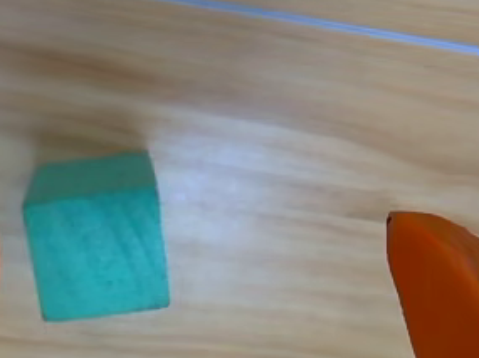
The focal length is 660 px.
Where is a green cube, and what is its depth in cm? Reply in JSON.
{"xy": [100, 237], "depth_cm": 19.7}
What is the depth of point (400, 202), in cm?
24.5
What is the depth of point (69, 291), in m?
0.20
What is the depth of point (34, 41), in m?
0.22
